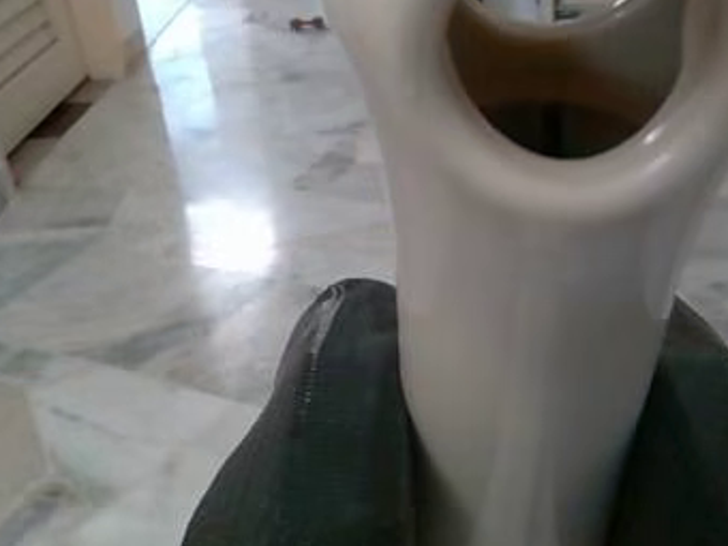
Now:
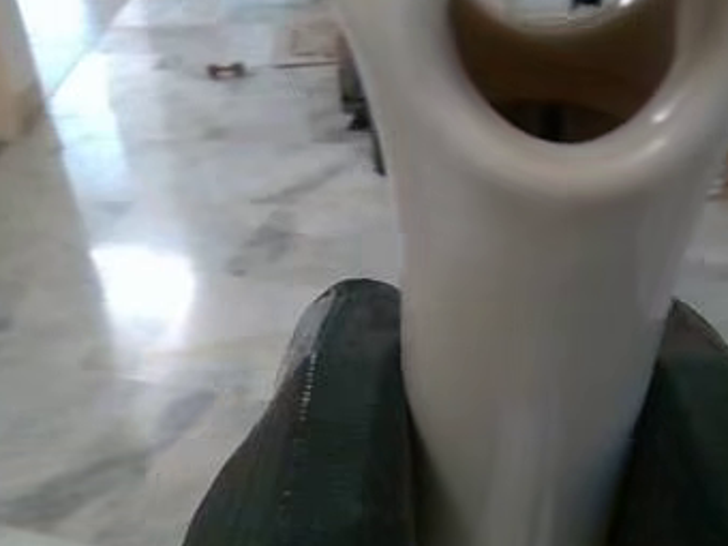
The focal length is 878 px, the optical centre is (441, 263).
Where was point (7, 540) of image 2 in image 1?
[101, 373]
